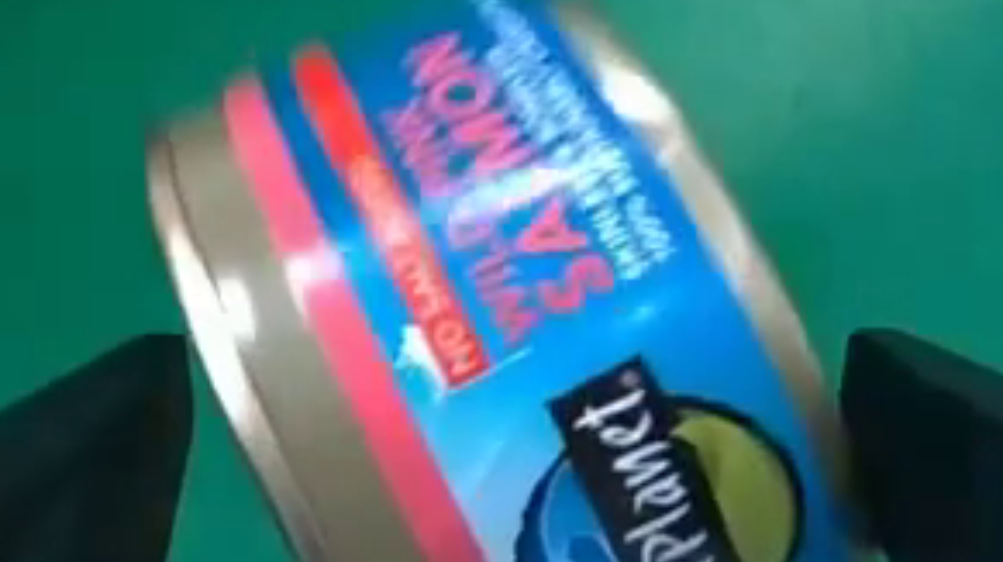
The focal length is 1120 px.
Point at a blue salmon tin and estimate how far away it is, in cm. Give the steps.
Position in the image: (504, 374)
Edge pixels: (272, 503), (764, 253)
Span in the image = √((764 − 272)² + (503 − 253)²) = 552 px
True span ≈ 4.2 cm
Depth = focal length × true span / span in the image = 1120 × 4.2 / 552 = 8.5 cm
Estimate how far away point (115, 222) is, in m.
0.162
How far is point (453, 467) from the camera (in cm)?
8.3
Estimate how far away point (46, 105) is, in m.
0.162
